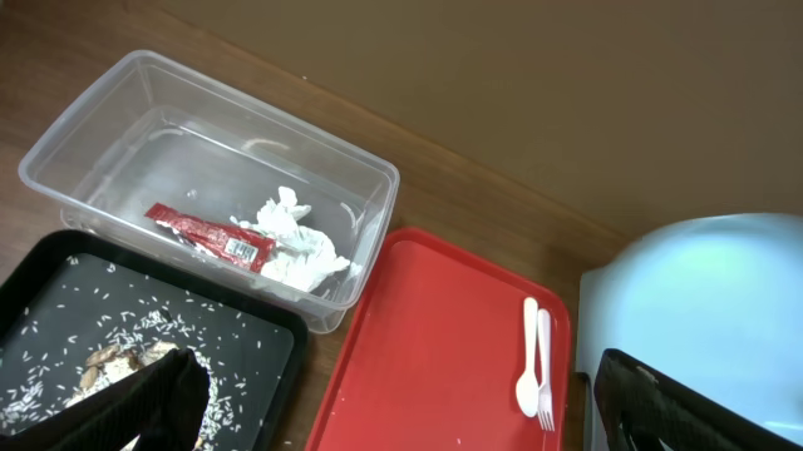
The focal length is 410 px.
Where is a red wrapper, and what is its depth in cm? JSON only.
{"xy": [239, 244], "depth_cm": 44.4}
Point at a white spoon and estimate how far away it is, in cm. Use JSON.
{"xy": [528, 382], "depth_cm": 52.2}
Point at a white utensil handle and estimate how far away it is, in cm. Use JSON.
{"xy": [545, 320], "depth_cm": 57.4}
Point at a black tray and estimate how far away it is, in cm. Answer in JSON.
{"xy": [54, 288], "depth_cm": 39.9}
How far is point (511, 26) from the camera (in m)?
0.475
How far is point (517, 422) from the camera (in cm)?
50.6
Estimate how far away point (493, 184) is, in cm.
66.1
